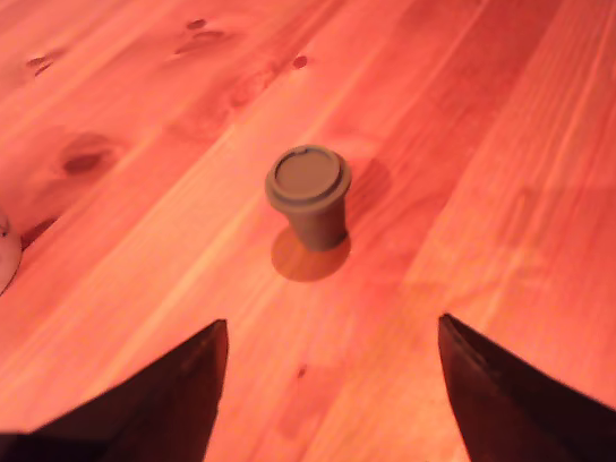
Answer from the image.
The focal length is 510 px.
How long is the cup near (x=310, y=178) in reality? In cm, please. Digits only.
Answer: 4.6
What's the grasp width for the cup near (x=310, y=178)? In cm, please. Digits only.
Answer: 3.1
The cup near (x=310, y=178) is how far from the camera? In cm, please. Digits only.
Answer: 20.7
